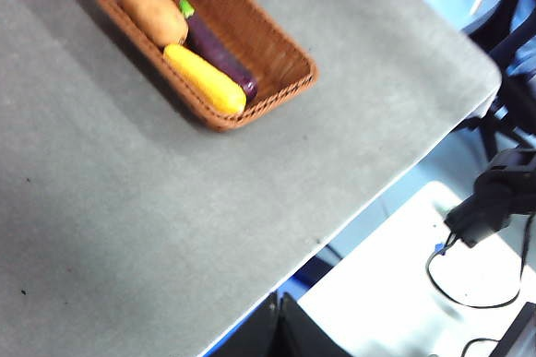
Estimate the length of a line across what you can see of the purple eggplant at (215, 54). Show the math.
Real size ≈ 13.7 cm
Endpoints: (186, 20), (253, 97)
Apparent size = √((253 - 186)² + (97 - 20)²) = 102 px
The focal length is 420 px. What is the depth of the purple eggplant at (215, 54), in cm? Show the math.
Depth = focal length × real size / apparent size = 420 × 13.7 / 102 = 56.4 cm
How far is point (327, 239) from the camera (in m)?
0.527
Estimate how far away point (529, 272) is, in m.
0.618
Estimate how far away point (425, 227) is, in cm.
59.1
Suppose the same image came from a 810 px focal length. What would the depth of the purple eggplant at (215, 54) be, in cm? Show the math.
Depth = focal length × real size / apparent size = 810 × 13.7 / 102 = 108.8 cm
